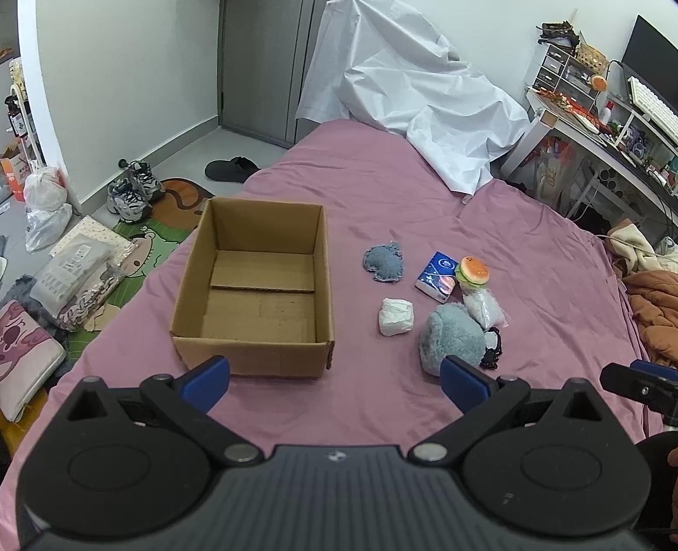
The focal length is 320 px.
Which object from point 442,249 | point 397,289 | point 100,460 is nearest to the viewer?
point 100,460

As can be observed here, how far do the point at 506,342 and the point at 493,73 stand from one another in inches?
39.74

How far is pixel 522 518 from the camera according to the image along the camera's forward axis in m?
0.036

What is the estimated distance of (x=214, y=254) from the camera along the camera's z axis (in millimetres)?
429

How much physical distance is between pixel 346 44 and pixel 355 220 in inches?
22.51

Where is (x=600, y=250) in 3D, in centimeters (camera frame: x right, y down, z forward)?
(67.6, -6.8, 63.0)

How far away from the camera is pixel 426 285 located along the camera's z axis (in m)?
0.453

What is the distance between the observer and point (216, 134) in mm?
1566

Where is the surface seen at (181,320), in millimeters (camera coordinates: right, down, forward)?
(-158, 45, 294)

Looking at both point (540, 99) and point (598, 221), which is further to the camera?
point (598, 221)

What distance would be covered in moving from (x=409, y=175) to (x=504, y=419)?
654mm

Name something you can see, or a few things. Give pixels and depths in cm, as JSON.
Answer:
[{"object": "wall", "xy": [127, 78], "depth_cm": 91.8}]

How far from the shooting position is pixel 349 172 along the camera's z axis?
629 mm

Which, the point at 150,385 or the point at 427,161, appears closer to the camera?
the point at 150,385

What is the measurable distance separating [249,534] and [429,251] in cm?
50.9

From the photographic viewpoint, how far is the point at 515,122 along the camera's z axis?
28.50 inches

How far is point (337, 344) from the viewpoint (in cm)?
39.8

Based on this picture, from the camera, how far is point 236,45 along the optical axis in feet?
4.077
